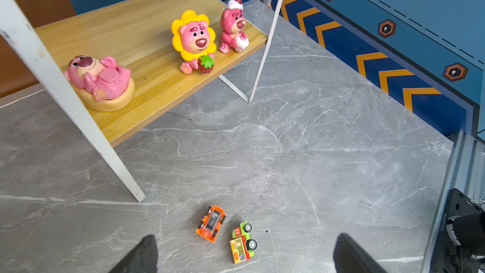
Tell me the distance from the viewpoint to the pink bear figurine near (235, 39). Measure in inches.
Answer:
The pink bear figurine near (235, 39) sits about 11.9 inches away.
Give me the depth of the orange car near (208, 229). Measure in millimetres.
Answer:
Estimated at 313 millimetres.
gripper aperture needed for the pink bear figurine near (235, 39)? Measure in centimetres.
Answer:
I'd put it at 3.3 centimetres.
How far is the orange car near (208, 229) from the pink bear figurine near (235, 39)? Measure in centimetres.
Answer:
It comes to 26.0 centimetres.
